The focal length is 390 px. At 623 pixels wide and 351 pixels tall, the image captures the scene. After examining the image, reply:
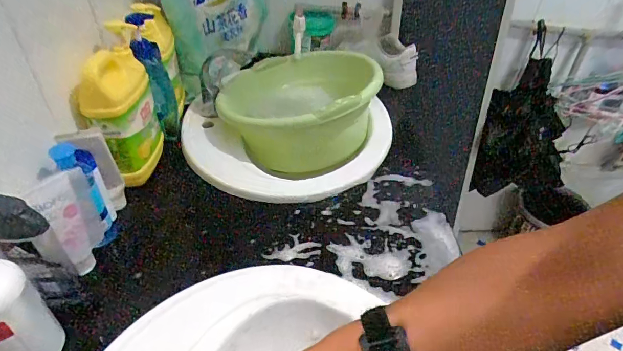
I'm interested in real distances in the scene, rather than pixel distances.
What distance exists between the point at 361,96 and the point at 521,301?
48.0 centimetres

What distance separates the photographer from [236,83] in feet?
2.99

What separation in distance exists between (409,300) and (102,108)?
1.690 ft

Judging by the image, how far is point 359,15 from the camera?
1020mm

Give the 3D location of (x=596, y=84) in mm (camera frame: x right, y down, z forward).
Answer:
(827, -265, 1128)

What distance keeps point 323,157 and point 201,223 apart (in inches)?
11.26

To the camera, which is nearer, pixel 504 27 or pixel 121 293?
pixel 121 293

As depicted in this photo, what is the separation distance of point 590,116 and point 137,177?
1.24 meters

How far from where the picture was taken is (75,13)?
0.63m

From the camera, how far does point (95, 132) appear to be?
552 mm

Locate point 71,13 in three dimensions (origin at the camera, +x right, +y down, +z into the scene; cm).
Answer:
(-39.1, -26.3, 63.2)

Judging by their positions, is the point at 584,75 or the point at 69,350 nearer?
the point at 69,350

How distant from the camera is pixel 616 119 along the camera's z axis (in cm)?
110.7

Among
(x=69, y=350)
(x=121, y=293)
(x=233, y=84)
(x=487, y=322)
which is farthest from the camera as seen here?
(x=233, y=84)

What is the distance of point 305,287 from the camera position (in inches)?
20.32

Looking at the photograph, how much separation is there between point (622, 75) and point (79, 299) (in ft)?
4.56

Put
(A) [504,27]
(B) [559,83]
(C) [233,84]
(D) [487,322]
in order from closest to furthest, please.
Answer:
(D) [487,322], (C) [233,84], (A) [504,27], (B) [559,83]

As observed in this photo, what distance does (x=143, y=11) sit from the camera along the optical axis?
26.80 inches

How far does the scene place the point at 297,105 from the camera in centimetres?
99.1

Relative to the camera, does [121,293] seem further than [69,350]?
Yes

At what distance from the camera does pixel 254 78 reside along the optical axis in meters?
0.92

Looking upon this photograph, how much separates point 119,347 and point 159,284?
103 millimetres

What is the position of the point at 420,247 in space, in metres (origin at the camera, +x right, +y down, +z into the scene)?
(0.168, 0.110, 0.596)
